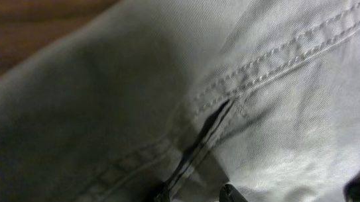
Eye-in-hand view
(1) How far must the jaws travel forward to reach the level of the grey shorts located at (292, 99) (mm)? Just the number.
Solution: 33
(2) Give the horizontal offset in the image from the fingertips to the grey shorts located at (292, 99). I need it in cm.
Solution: 5.1 right
